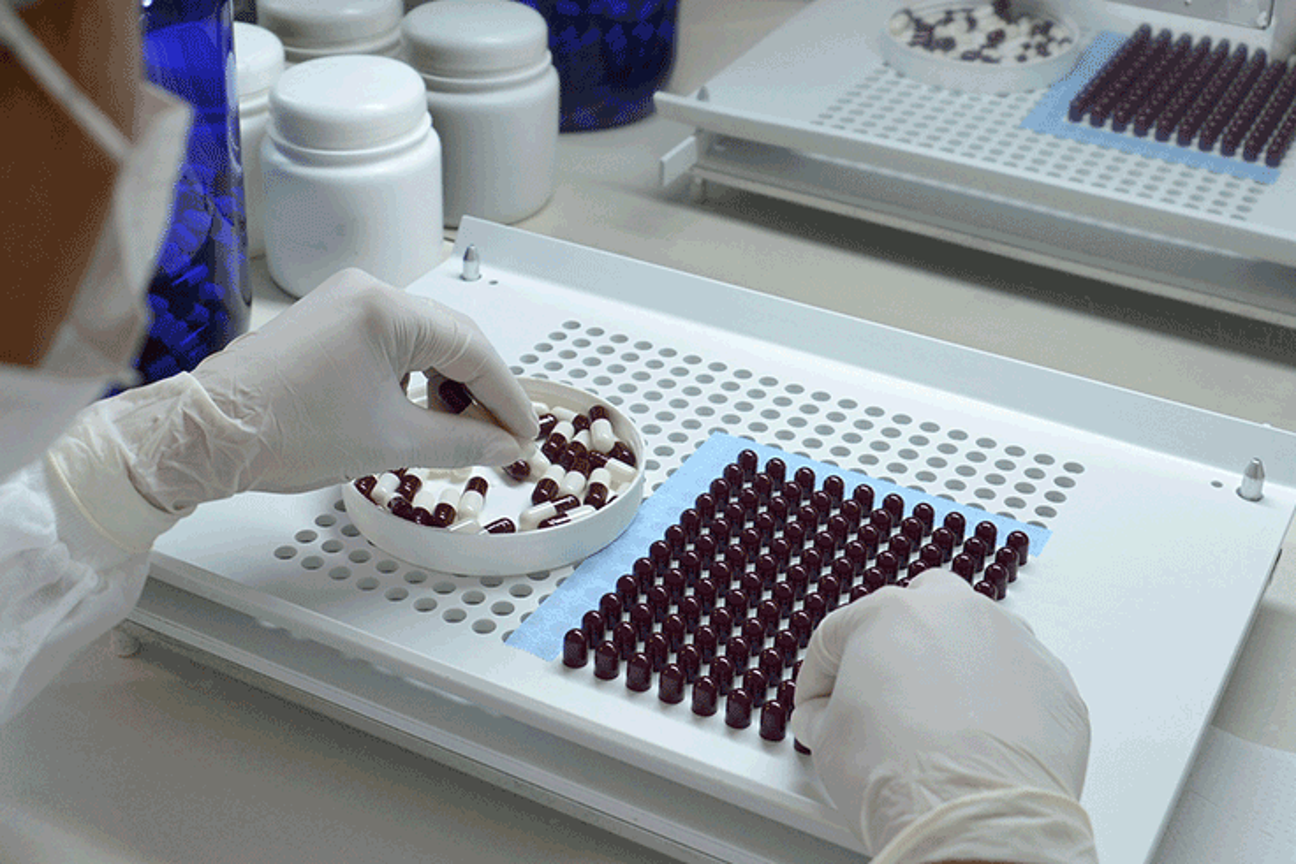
**For the white latex glove at (x=323, y=400) and the white screw-top lid at (x=347, y=102), which is farther from the camera?**
the white screw-top lid

**I want to know how far the white plastic bottle at (x=351, y=173) is from the camera.**
91.1 centimetres

**Is it the point at (x=800, y=83) or the light blue mat at (x=671, y=507) that's closer to the camera?**
the light blue mat at (x=671, y=507)

**Find the distance between the light blue mat at (x=671, y=507) and the round petri dish at (x=508, y=505).**
5.7 centimetres

**Could you estimate how far the round petri dish at (x=508, y=505) is from the camera?**
75.2 centimetres

**Please report the distance between the lens and the point at (x=766, y=243).**
104.5 centimetres

**Depth estimate for the dish of capsules at (x=515, y=495), please.**
75.8 centimetres

